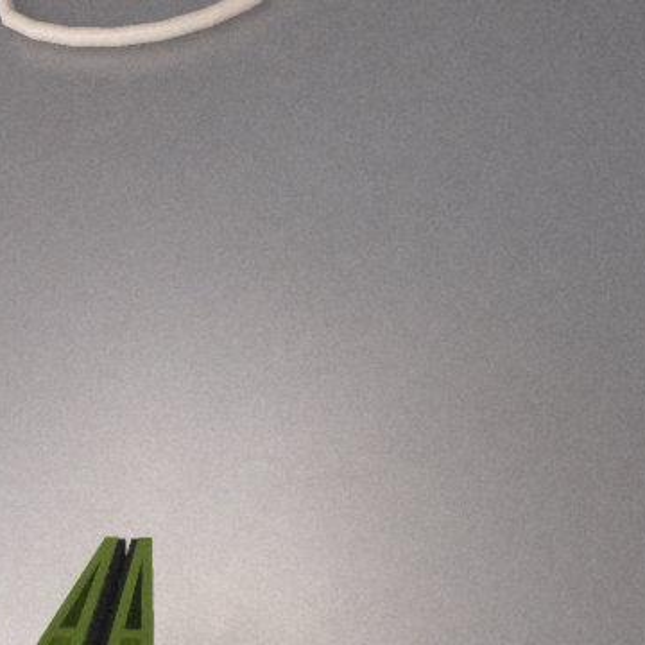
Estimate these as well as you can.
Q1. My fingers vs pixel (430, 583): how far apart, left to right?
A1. Around 2.7 in to the right.

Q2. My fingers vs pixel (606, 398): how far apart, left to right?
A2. Around 4.7 in to the right.

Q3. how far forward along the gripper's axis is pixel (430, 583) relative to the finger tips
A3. About 0.9 in.

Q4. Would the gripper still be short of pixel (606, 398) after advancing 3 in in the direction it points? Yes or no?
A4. No

